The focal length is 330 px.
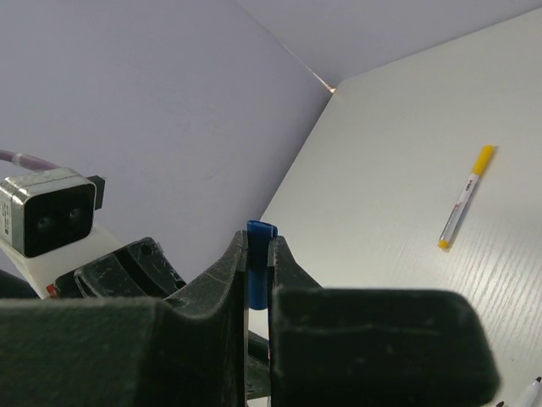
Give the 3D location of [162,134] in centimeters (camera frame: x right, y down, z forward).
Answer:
(-25.3, -14.6, 72.9)

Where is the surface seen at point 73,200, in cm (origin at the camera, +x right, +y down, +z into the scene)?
(-11.8, 0.0, 19.0)

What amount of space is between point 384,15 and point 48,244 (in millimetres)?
657

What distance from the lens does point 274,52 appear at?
84.3 centimetres

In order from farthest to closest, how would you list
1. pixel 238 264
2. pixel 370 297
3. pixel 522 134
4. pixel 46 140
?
pixel 46 140 > pixel 522 134 > pixel 238 264 > pixel 370 297

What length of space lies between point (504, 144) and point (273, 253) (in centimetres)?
39.6

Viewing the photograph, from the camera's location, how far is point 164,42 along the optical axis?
71.8 cm

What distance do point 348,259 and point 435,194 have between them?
0.499 feet

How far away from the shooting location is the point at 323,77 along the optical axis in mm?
892

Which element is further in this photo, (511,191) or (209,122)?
(209,122)

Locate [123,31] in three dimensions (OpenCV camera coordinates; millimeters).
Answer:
(-318, -348, 679)

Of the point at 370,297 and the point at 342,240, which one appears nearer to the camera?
the point at 370,297

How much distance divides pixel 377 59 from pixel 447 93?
0.253 m

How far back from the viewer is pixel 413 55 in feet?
2.160

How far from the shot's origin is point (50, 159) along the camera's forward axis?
633 mm

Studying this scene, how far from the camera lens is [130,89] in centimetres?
69.3

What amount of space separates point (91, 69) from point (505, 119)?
71.7 centimetres

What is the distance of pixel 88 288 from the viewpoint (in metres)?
0.176

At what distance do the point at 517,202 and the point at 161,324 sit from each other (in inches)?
16.20

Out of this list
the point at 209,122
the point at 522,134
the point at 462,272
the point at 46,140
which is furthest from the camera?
the point at 209,122

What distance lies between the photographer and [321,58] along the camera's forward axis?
82.5 centimetres

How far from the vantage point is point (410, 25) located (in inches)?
23.86

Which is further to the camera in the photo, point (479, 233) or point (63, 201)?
point (479, 233)
